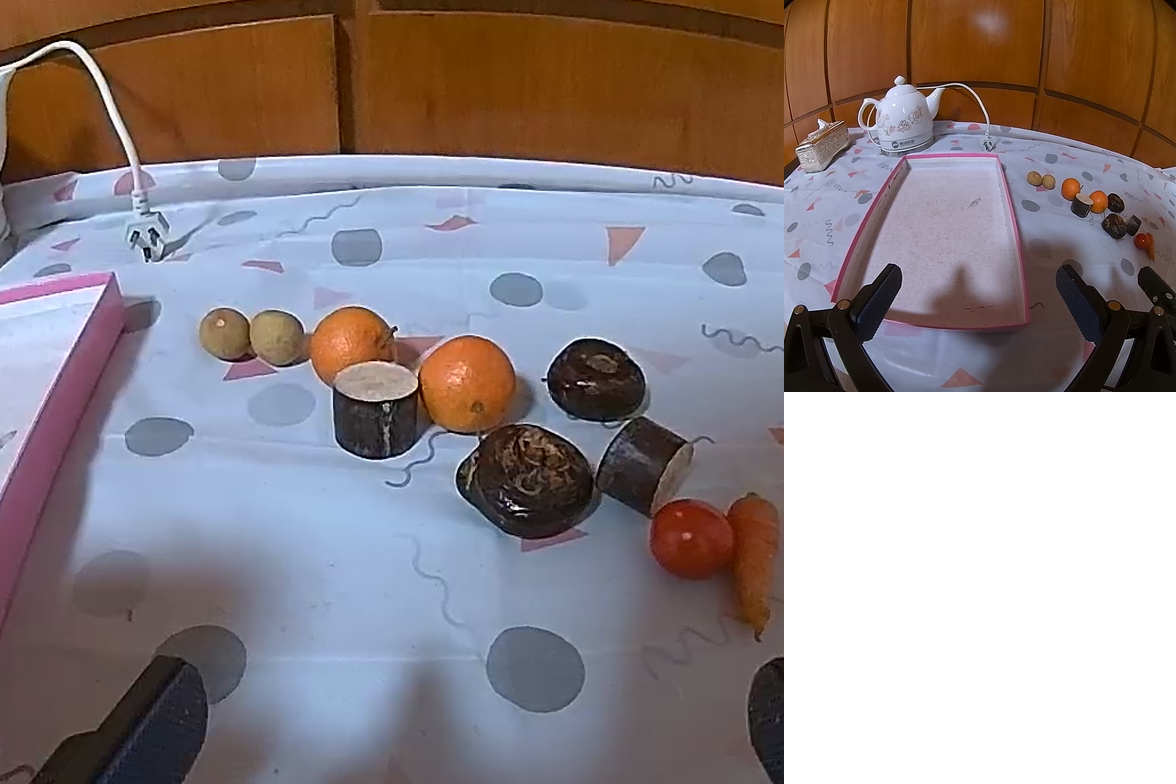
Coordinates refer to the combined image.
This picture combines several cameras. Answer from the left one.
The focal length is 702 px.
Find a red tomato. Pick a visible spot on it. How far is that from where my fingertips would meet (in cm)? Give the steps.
Where the fingertips would meet: at (481, 648), depth ≈ 12.9 cm
Red tomato: at (690, 537), depth ≈ 23.2 cm
Forward = object depth - fingertip depth = 23.2 - 12.9 = 10.3 cm
Right of the fingertips ≈ 7.3 cm
Down from the fingertips ≈ -0.8 cm
Distance = √(forward² + right² + down²) = √(10.3² + 7.3² + (-0.8)²) = 12.6 cm
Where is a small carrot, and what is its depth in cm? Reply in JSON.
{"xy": [755, 555], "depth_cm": 23.1}
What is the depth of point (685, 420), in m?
0.32
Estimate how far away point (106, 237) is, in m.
0.46
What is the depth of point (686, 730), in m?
0.19
